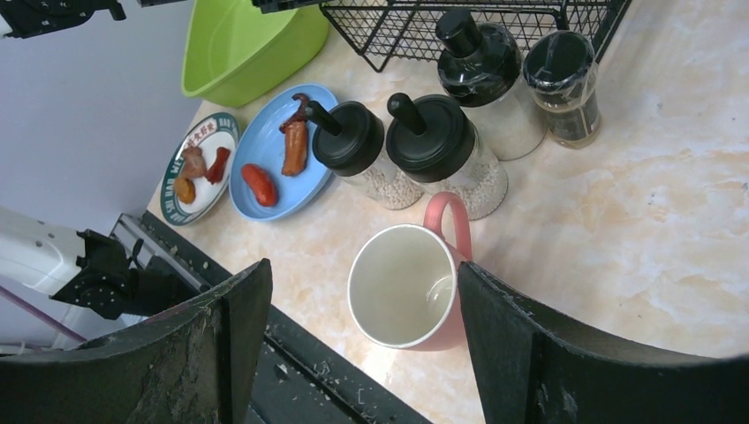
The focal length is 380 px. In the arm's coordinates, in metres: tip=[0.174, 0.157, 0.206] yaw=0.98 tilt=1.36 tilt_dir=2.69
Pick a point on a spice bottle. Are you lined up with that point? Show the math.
Spice bottle: pixel (438, 152)
Where the gripper would land, going straight down: (504, 333)
Error right in the picture ~ 0.001 m
Error up in the picture ~ 0.105 m
Picture right, in the arm's axes = (cos(yaw), sin(yaw)) = (cos(0.98), sin(0.98)) = (0.557, 0.830)
Picture up, in the arm's axes = (-sin(yaw), cos(yaw)) = (-0.830, 0.557)
Move = error right * picture right + error up * picture up = 0.001 * (0.557, 0.830) + 0.105 * (-0.830, 0.557) = (-0.087, 0.059) m
Goal = tip + move = (0.174, 0.157) + (-0.087, 0.059) = (0.087, 0.216) m
Distance to move = sqrt((-0.087)**2 + 0.059**2) = 0.105 m
Lined up (within 0.02 m)? 0.105 >= 0.02, so no
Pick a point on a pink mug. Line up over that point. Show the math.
Pink mug: pixel (404, 300)
Where the gripper would land, going straight down: (504, 333)
Error right in the picture ~ -0.064 m
Error up in the picture ~ 0.025 m
Picture right, in the arm's axes = (cos(yaw), sin(yaw)) = (cos(0.98), sin(0.98)) = (0.557, 0.830)
Picture up, in the arm's axes = (-sin(yaw), cos(yaw)) = (-0.830, 0.557)
Move = error right * picture right + error up * picture up = -0.064 * (0.557, 0.830) + 0.025 * (-0.830, 0.557) = (-0.056, -0.039) m
Goal = tip + move = (0.174, 0.157) + (-0.056, -0.039) = (0.118, 0.118) m
Distance to move = sqrt((-0.056)**2 + (-0.039)**2) = 0.068 m
Already lined up (within 0.02 m)? 0.068 >= 0.02, so no
